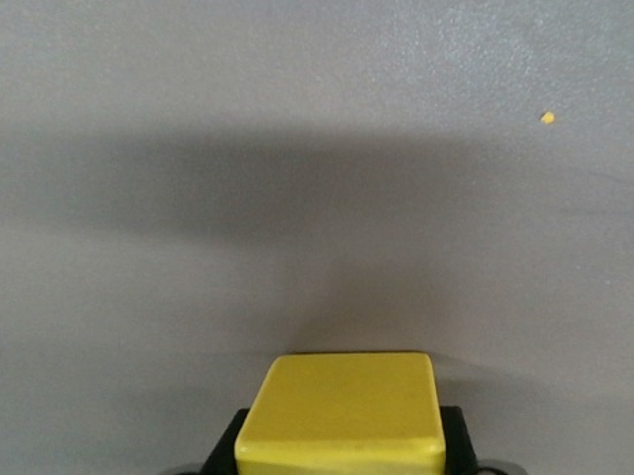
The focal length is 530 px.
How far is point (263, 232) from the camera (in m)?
0.148
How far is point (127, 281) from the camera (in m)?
0.153
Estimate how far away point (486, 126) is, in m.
0.140
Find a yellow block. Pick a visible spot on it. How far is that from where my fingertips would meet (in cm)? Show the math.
Where the fingertips would meet: pixel (348, 433), depth ≈ 16.4 cm
Yellow block: pixel (340, 447), depth ≈ 11.7 cm
Forward = object depth - fingertip depth = 11.7 - 16.4 = -4.7 cm
Right of the fingertips ≈ 0.1 cm
Down from the fingertips ≈ -1.4 cm
Total distance = √(forward² + right² + down²) = √((-4.7)² + 0.1² + (-1.4)²) = 4.9 cm
